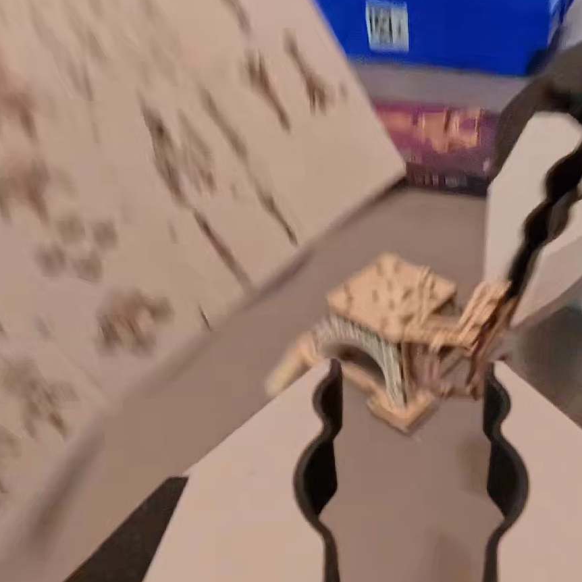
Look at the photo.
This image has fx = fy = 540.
For pixel (x=460, y=102) versus pixel (x=287, y=82), the deeper object is pixel (x=460, y=102).
How much farther pixel (x=242, y=139) is than pixel (x=279, y=423) from the camera: 25.9 centimetres.
The estimated depth of pixel (x=11, y=49) from the camera is 30.6 centimetres.
From the viewpoint of this photo, pixel (x=37, y=96) is 30.7 centimetres away.
distance from pixel (x=11, y=49) to pixel (x=460, y=102) is roughly 33.6 centimetres
